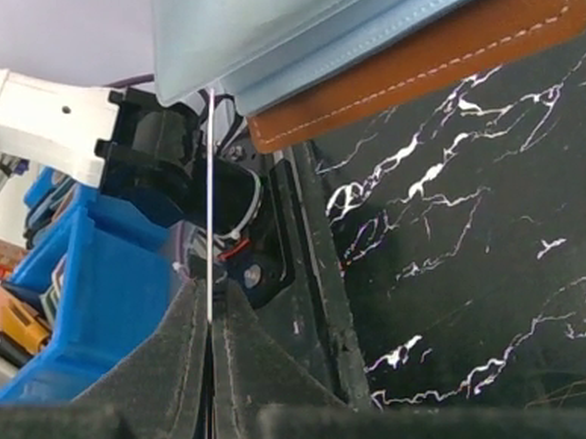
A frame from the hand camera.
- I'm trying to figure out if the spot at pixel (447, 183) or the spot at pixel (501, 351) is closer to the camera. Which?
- the spot at pixel (501, 351)
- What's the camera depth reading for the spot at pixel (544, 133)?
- 14.6in
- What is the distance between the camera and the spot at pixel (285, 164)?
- 22.2in
